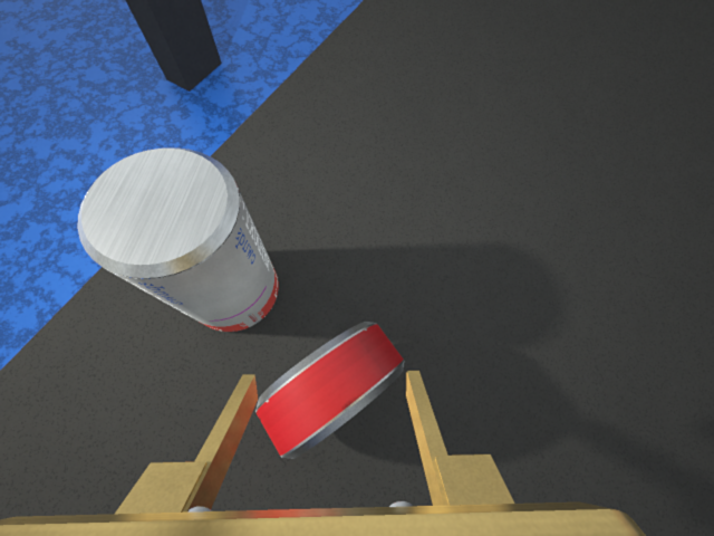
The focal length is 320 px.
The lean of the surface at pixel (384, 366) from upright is 53 degrees.
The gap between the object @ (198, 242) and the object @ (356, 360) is 0.05 m.
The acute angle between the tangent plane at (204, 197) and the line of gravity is 90 degrees.
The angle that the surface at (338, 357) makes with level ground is 11 degrees.
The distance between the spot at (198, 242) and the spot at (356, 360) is 0.09 m.
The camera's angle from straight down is 22 degrees.
